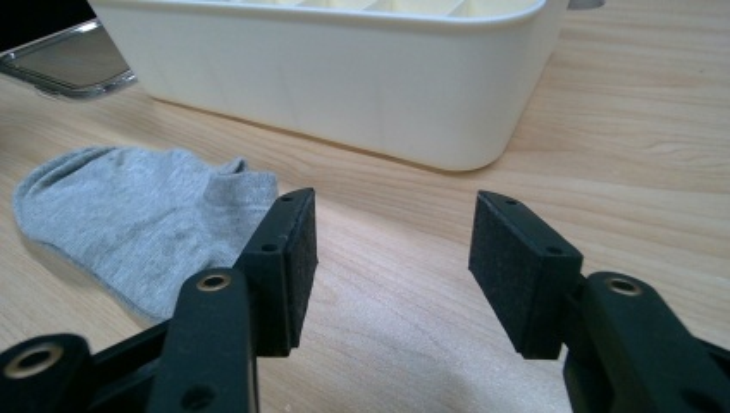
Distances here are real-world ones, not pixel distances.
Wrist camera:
Estimate the distance that separates pixel (x=450, y=119) and pixel (x=448, y=300). Round it.

8 centimeters

What's the camera's distance to pixel (x=484, y=110)? Round it.

16 centimeters

Which one is more in the foreground, pixel (x=412, y=47) or pixel (x=439, y=358)?

pixel (x=439, y=358)

How much distance separates the camera from pixel (x=143, y=50)? Round it.

25 centimeters

Camera-to-pixel (x=448, y=300) range? Round it.

14 centimeters

